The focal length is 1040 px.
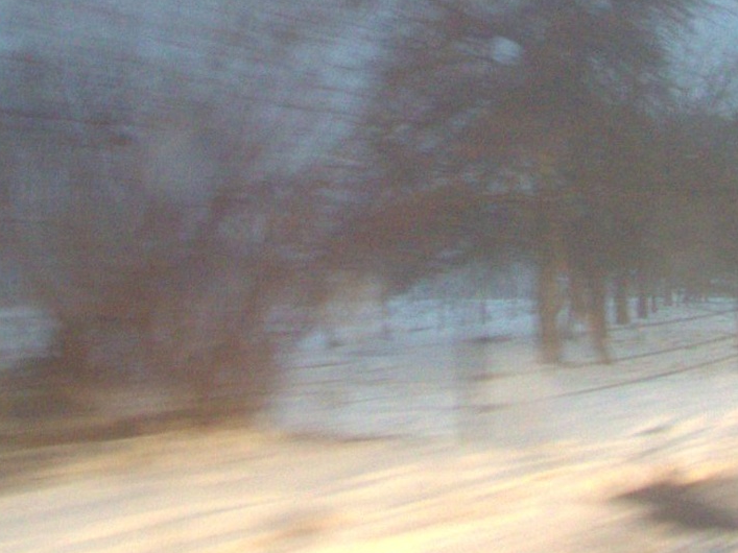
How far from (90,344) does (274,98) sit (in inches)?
72.1

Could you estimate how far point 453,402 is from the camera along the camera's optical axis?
34.5ft

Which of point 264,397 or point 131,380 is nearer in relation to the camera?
point 131,380

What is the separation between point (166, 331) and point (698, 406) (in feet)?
16.5

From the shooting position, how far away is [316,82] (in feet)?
23.8

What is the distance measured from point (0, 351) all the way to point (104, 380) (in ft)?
2.19

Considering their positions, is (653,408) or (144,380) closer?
(144,380)

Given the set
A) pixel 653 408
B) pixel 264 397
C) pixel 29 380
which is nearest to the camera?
pixel 29 380

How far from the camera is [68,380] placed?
5.89 metres

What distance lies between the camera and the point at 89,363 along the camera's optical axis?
6.22 m

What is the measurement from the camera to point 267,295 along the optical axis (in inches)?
265

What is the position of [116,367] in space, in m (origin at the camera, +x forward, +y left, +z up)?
(6.19, 1.55, -0.54)

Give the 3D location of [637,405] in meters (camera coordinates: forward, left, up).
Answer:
(9.09, -2.18, -1.03)

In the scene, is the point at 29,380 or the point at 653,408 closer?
the point at 29,380

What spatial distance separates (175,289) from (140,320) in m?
0.28

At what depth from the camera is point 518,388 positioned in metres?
12.2

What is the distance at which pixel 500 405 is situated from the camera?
10.0 metres

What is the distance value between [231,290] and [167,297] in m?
0.48

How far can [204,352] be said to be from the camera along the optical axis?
6.12 metres

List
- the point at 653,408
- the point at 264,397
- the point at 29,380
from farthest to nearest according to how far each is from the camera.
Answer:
the point at 264,397 > the point at 653,408 > the point at 29,380

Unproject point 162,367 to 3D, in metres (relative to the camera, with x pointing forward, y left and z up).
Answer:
(6.34, 1.30, -0.55)

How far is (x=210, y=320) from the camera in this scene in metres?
6.10

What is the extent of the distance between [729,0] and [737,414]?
7794mm
